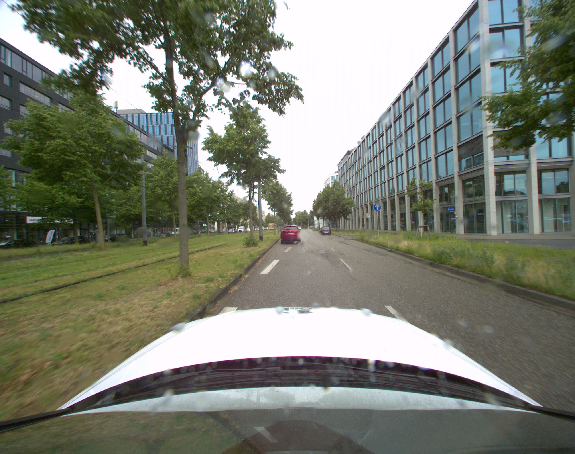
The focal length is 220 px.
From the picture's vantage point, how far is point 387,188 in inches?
1775

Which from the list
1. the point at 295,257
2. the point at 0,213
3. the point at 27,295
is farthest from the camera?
the point at 0,213

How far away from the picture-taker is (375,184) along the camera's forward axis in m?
52.2

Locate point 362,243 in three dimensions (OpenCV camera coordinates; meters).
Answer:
(5.82, 1.42, 17.62)

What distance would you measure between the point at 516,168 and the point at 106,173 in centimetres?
3813

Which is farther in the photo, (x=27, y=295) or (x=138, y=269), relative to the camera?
(x=138, y=269)

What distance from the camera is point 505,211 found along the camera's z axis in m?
24.9

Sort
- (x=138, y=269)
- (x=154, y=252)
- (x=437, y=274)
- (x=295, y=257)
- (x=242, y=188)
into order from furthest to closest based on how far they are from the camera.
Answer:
(x=242, y=188), (x=154, y=252), (x=295, y=257), (x=138, y=269), (x=437, y=274)

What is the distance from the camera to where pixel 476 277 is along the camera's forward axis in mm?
5795

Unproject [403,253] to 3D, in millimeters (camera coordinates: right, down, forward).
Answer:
(5361, 1338, 10324)

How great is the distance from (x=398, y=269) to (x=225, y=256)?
739 centimetres

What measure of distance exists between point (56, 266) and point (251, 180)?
11073 mm

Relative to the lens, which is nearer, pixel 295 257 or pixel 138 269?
pixel 138 269

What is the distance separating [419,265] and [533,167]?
2474 cm

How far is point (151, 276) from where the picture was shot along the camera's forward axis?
6349 mm

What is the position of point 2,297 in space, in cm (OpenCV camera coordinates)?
(-642, 157, 477)

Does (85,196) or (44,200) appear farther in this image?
(85,196)

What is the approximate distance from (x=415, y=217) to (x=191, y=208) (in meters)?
40.1

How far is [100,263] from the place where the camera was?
962 cm

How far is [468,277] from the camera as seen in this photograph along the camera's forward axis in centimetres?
602

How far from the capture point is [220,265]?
7.66 m

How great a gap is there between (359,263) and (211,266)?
565 centimetres

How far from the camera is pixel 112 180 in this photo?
18.1 metres
